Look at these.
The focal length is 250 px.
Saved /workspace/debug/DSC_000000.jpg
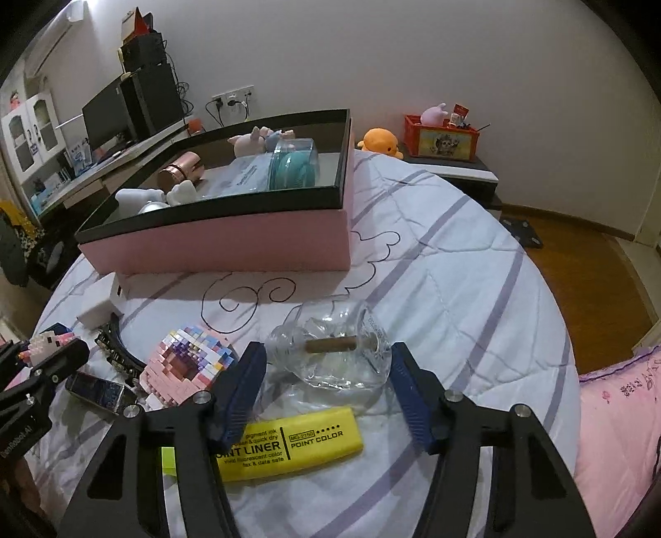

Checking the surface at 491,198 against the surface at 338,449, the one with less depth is the surface at 338,449.
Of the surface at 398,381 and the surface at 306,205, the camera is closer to the surface at 398,381.
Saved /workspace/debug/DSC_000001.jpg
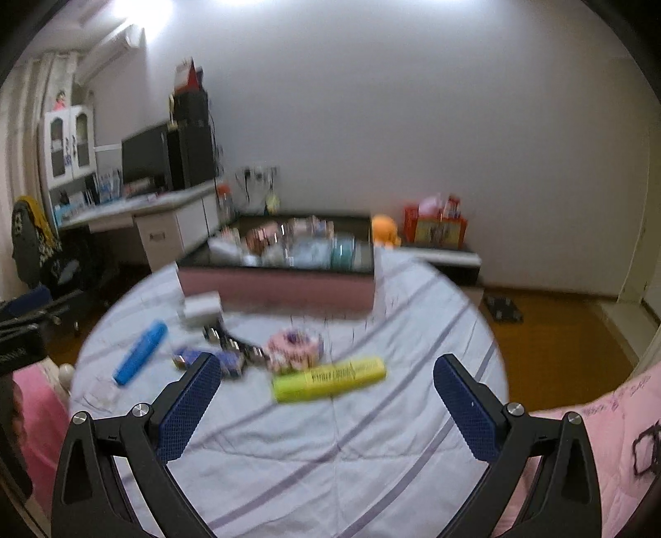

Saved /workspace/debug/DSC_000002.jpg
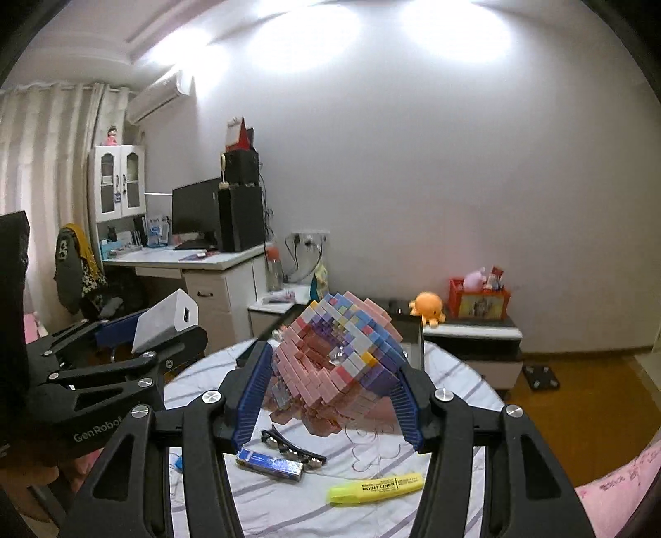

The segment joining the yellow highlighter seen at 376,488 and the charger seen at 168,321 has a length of 25 cm.
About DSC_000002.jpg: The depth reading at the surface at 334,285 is 158 cm.
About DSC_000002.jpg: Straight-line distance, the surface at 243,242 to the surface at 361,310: 135 cm.
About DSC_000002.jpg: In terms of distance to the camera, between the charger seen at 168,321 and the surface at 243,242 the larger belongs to the surface at 243,242.
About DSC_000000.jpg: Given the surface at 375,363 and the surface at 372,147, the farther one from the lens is the surface at 372,147.
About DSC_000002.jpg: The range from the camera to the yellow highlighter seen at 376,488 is 20 cm.
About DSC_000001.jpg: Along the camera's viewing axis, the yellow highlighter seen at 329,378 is 21 cm out.
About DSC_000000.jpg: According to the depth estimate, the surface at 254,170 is 21 cm from the camera.
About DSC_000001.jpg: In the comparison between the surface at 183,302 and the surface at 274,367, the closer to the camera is the surface at 274,367.
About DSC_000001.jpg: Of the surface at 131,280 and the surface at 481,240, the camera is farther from the surface at 131,280.
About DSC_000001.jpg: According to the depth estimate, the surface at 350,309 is 31 cm from the camera.
